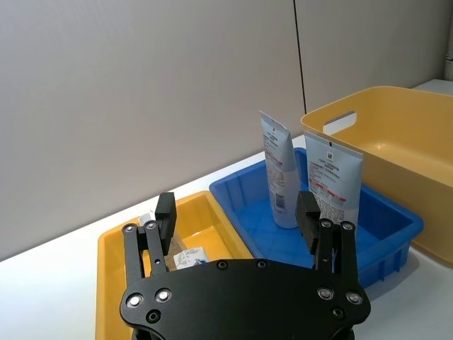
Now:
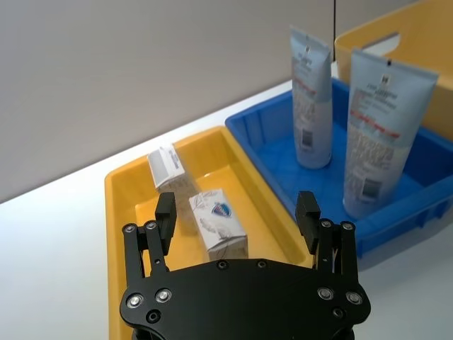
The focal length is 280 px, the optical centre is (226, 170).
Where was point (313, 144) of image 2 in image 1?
[286, 206]
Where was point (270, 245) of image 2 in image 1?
hidden
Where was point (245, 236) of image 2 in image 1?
hidden
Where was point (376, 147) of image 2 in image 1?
[331, 209]
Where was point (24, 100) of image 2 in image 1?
[30, 167]
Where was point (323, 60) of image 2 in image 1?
[285, 139]
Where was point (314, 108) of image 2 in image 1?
[282, 175]
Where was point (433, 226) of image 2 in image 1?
[394, 279]
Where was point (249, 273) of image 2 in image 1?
on the gripper
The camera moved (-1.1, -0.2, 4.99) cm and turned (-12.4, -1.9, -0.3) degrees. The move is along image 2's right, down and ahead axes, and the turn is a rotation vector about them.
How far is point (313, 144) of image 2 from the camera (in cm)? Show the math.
Same point in image 1: (286, 206)
Lens distortion: small
With the camera's turn undone = (286, 206) rotated by (12.4, 1.9, 0.3) degrees = (295, 146)
Parallax in x = 295 - 313 = -18 px
Pixels from centre = 295 - 226 = 69 px
Depth = (focal length * move right - pixels from centre * move ahead) / parallax = (280 * (-1.1) - 69 * 4.99) / (-18) = (-308 - 344.31) / (-18) = -652.31 / (-18) = 36.2 cm
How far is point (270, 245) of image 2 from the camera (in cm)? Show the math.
Same point in image 1: hidden, so can't triangulate
Estimated depth: about 32.5 cm
